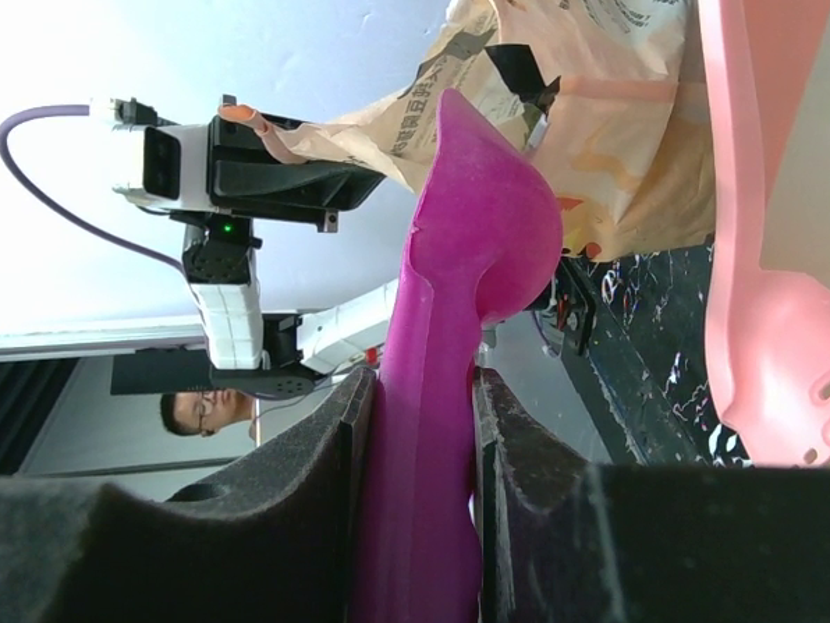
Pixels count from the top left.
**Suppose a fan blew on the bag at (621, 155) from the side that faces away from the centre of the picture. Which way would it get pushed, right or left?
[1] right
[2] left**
2

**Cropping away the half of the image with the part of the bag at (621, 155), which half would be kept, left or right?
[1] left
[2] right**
1

